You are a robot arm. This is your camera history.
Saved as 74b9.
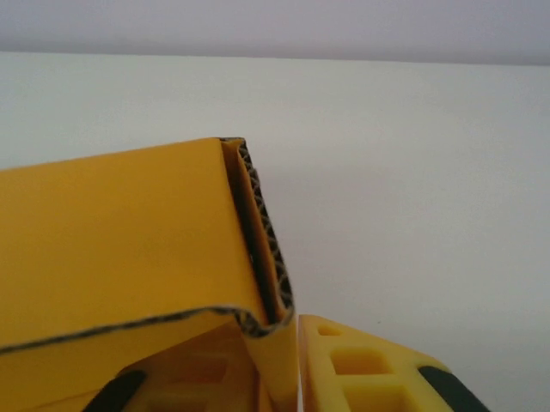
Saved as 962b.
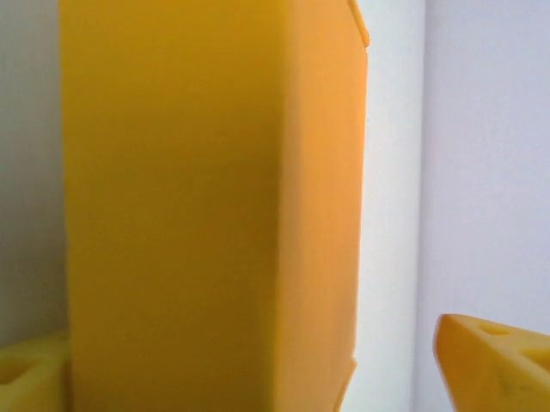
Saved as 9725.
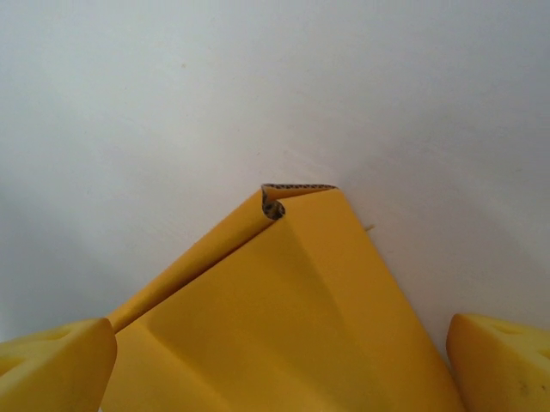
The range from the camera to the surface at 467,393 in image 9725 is 8.7 cm.
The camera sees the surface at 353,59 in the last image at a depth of 10.0 cm.
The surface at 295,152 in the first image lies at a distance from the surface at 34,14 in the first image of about 35.6 cm.
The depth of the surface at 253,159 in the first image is 31.1 cm.
